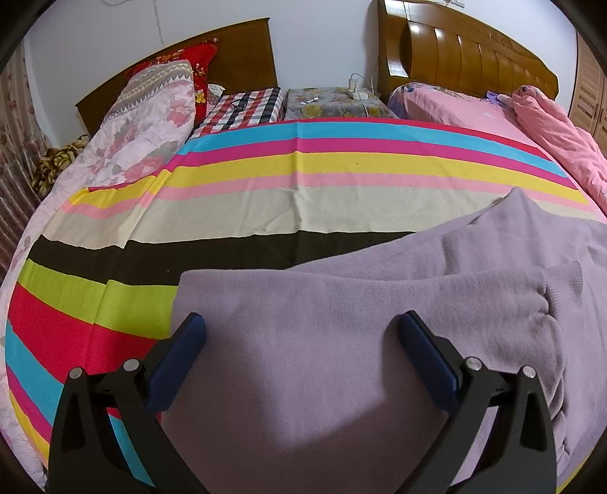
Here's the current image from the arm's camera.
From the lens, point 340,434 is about 0.086 metres away.
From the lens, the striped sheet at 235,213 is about 0.192 metres away.
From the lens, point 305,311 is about 0.120 metres away.
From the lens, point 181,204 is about 0.207 metres away.
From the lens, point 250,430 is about 0.089 metres away.
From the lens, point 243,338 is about 0.113 metres away.
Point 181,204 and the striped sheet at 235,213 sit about 0.066 metres from each other.
